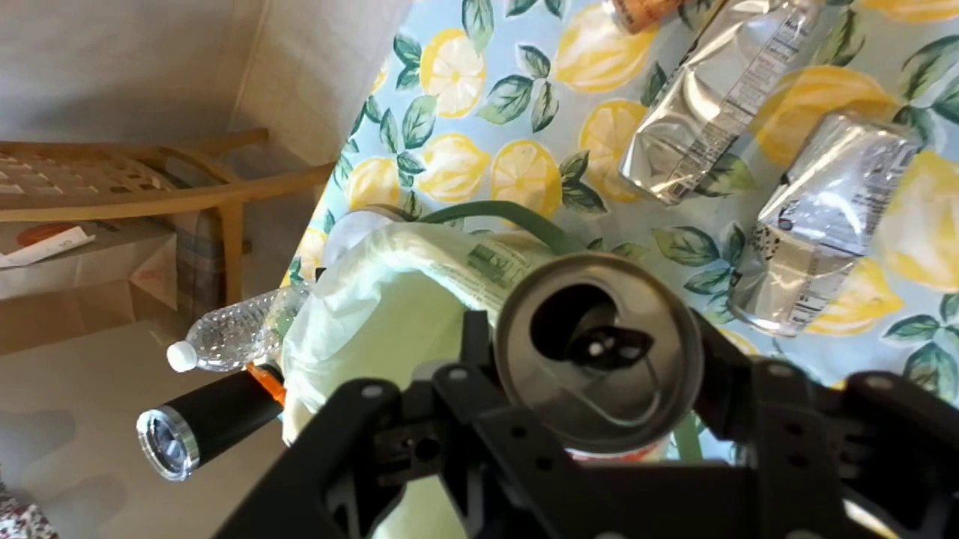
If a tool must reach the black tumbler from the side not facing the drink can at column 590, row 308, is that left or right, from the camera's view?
left

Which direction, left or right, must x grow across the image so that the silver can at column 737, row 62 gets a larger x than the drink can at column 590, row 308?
right

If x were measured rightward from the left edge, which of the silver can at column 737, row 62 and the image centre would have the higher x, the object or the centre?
the object

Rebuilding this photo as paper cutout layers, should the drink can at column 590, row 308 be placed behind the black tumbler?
no

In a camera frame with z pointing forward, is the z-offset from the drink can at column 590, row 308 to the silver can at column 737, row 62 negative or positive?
positive

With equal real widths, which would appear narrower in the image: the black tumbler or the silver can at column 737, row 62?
the black tumbler

